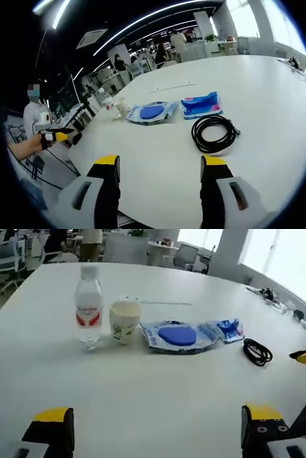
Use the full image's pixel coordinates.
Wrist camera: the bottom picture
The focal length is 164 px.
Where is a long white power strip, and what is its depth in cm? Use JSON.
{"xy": [153, 301], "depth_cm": 60.1}
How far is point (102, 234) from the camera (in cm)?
220.6
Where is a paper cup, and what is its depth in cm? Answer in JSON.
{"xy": [125, 322], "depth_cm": 33.0}
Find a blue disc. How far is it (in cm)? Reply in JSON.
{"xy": [176, 335], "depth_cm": 42.5}
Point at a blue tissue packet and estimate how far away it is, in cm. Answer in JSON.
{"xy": [227, 329], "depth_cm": 51.2}
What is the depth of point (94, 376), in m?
0.286
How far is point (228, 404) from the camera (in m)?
0.294
